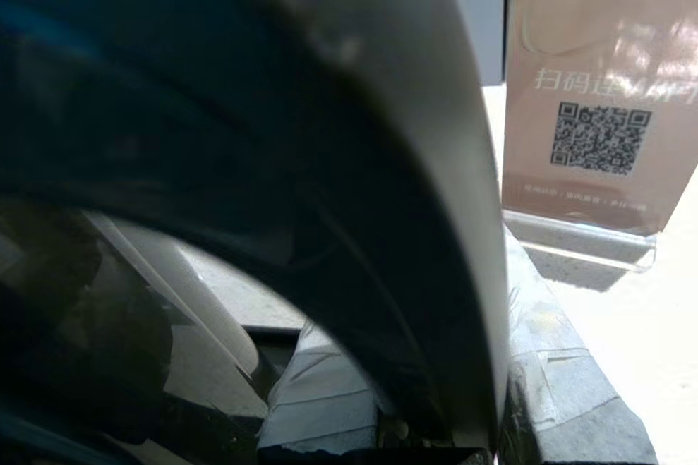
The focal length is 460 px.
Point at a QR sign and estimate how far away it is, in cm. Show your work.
Location: (600, 131)
Edges: (555, 130), (640, 144)
Span in the image = √((640 - 555)² + (144 - 130)²) = 86 px
Real span ≈ 4.3 cm
Depth = focal length × real span / span in the image = 460 × 4.3 / 86 = 23.0 cm
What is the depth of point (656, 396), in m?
0.234
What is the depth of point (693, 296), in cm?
26.2
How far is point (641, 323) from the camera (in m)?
0.258
